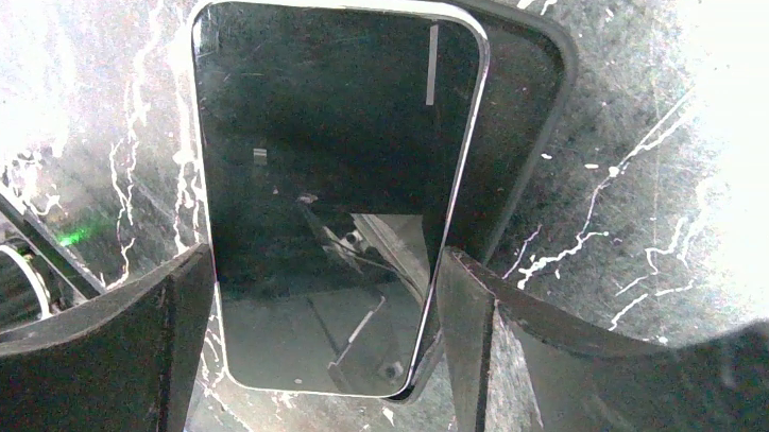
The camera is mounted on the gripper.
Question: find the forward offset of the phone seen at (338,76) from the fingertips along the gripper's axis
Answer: Estimated 0.9 centimetres.

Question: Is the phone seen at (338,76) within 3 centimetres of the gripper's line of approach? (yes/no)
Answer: No

